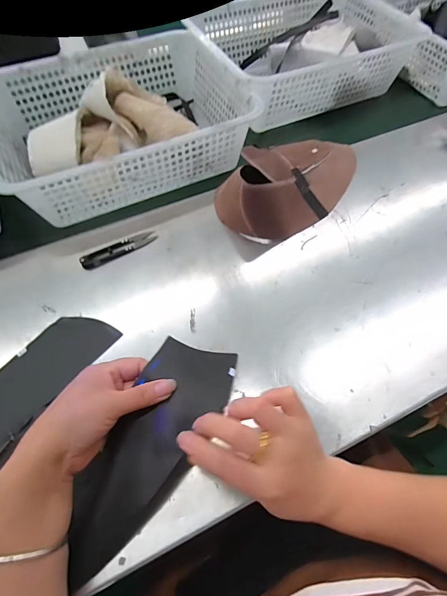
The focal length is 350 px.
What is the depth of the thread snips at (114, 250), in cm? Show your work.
Opposite edges: (81, 266), (155, 234)
True span ≈ 10.8 cm
Span in pixels = √((155 − 81)² + (266 − 234)²) = 81 px
Depth = focal length × true span / span in pixels = 350 × 10.8 / 81 = 46.7 cm
